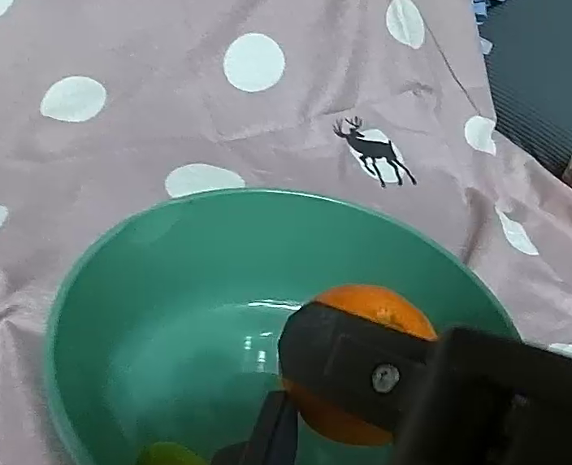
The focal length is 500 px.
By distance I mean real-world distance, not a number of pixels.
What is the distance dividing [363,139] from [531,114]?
0.843 feet

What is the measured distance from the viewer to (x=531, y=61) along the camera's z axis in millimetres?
621

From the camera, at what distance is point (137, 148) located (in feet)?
1.433

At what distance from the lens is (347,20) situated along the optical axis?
0.536m

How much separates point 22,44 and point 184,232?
35.5 cm

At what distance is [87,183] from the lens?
1.263 feet

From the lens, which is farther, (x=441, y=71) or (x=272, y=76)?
(x=441, y=71)

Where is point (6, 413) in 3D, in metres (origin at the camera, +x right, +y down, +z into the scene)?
(-0.134, 0.078, 0.196)

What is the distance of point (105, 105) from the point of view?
1.512ft

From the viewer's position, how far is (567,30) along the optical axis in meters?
0.629

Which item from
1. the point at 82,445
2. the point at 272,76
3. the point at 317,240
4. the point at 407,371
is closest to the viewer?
the point at 407,371

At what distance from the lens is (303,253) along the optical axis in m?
0.286

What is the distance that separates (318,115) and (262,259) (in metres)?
0.282

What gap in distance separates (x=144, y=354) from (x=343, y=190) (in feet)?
0.893

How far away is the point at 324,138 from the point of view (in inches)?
20.19

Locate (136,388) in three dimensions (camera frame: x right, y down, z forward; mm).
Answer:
(-78, 76, 236)

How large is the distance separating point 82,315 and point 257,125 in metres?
0.343

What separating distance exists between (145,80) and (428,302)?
1.248ft

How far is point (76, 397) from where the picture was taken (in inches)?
7.03

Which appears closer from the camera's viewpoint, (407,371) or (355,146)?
(407,371)

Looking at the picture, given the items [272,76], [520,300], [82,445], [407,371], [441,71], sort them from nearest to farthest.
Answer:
[407,371]
[82,445]
[520,300]
[272,76]
[441,71]

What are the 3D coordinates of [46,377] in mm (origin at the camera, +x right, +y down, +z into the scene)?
(-86, 48, 156)

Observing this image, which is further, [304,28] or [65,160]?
[304,28]
